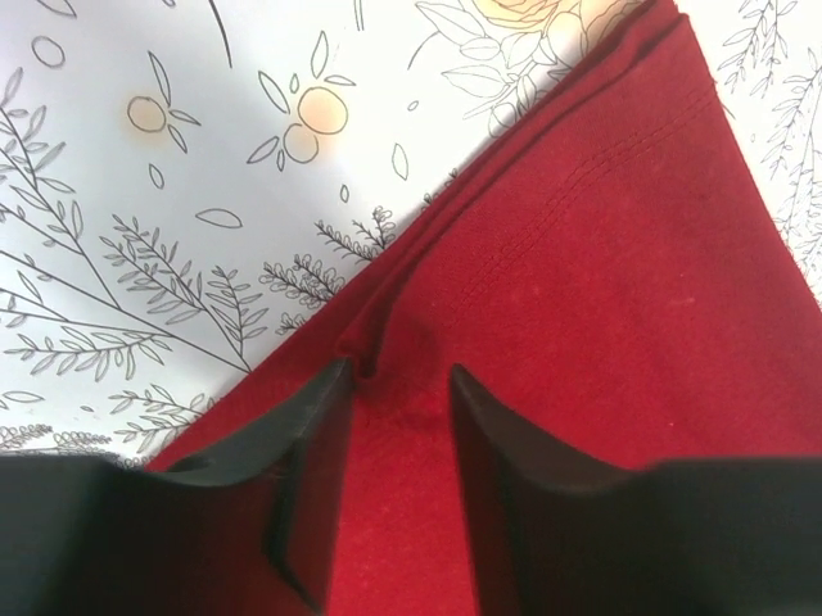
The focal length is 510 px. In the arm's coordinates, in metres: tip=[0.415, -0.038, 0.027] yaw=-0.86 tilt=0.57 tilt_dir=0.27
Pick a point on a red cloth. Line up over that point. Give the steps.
Red cloth: pixel (604, 268)
Going straight down, the gripper lands at: (392, 366)
Error right in the image ≈ 0.070 m
Error up in the image ≈ 0.026 m
Image right, in the arm's axes = (cos(yaw), sin(yaw)) = (cos(-0.86), sin(-0.86)) = (0.652, -0.758)
Image up, in the arm's axes = (-sin(yaw), cos(yaw)) = (0.758, 0.652)
Move = error right * image right + error up * image up = 0.070 * (0.652, -0.758) + 0.026 * (0.758, 0.652) = (0.065, -0.036) m
Goal = tip + move = (0.415, -0.038) + (0.065, -0.036) = (0.480, -0.074) m
Distance to move = sqrt(0.065^2 + (-0.036)^2) = 0.074 m
Lined up before the move (within 0.02 m)? 0.074 >= 0.02, so no
